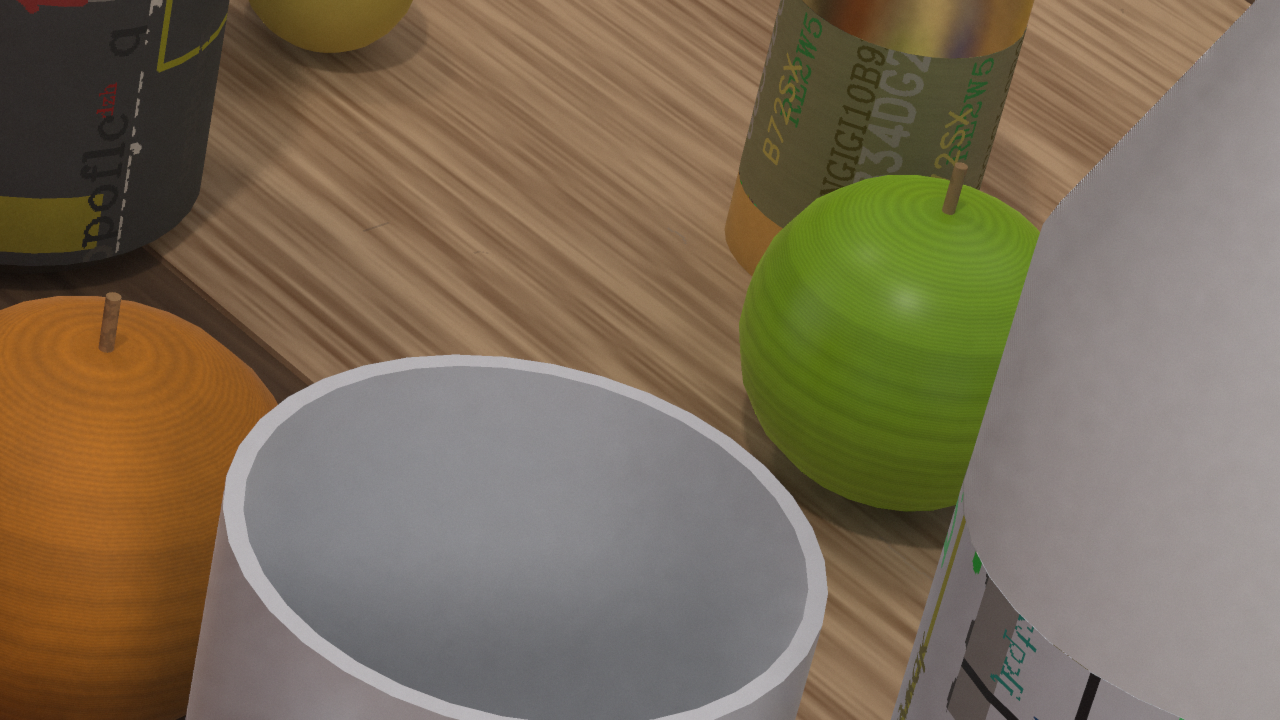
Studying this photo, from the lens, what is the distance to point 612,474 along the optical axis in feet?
1.992

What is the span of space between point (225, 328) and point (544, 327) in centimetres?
6.5

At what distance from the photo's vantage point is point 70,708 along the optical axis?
24.12 inches

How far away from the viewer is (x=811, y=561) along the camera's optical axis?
57.3 centimetres

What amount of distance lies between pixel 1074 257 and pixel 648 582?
170mm

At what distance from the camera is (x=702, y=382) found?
762 mm

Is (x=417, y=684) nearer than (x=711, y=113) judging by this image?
Yes

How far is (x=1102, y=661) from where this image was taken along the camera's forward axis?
46.0 cm

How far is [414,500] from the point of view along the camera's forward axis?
2.002ft

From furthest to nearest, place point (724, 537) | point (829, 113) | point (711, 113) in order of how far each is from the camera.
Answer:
point (711, 113) > point (829, 113) > point (724, 537)

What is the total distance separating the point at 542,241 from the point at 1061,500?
34.5 cm

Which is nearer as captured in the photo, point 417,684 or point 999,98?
point 417,684

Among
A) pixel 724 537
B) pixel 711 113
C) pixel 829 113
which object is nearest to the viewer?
pixel 724 537

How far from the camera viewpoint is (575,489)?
2.004ft

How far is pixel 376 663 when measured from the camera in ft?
2.063

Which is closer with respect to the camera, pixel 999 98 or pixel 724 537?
pixel 724 537

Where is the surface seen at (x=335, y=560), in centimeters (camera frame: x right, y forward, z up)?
(-4.9, 61.0, -3.2)

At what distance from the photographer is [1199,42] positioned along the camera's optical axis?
3.029ft

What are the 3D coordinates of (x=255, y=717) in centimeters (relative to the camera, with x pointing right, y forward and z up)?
(-5.5, 54.8, -5.1)

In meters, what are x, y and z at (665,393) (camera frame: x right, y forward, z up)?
(0.005, 0.756, -0.007)

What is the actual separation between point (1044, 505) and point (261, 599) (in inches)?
5.14

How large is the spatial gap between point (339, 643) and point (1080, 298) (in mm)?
204

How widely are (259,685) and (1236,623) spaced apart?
15.9 cm
